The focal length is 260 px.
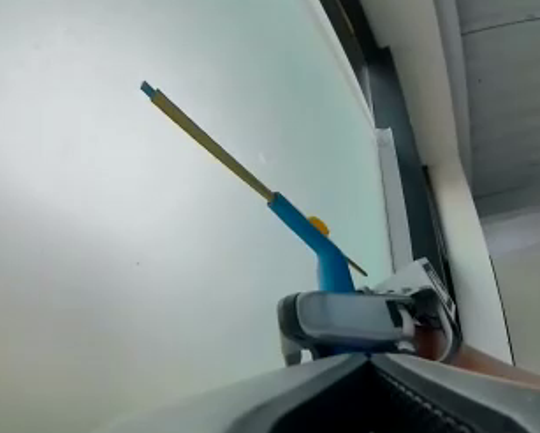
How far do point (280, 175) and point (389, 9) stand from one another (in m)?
1.051

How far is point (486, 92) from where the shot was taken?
1.229 meters

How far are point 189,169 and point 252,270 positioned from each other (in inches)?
3.46

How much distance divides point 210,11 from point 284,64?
0.132m

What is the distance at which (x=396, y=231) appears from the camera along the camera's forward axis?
584 millimetres

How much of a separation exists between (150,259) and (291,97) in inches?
10.58

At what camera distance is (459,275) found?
1.171 metres

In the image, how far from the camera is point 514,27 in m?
0.835

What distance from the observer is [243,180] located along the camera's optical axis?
0.719 feet

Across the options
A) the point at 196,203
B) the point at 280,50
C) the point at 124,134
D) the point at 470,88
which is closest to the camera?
the point at 124,134

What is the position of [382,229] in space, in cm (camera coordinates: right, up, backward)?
(25.0, -3.0, -56.0)

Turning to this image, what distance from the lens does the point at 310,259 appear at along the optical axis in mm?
284

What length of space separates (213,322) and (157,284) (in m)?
0.048

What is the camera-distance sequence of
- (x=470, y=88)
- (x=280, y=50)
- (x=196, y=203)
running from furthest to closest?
1. (x=470, y=88)
2. (x=280, y=50)
3. (x=196, y=203)

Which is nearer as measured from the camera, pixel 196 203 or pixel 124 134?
pixel 124 134

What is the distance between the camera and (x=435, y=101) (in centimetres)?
113.8

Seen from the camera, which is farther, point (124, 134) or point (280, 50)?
point (280, 50)

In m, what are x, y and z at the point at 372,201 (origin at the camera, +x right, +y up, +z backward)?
(0.218, 0.034, -0.547)

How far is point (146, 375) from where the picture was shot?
12.7 cm

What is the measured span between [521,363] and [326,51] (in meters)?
1.565

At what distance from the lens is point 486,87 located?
1199 mm

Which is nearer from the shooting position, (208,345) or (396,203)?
(208,345)

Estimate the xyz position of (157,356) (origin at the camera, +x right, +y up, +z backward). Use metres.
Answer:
(-0.063, -0.072, -0.136)
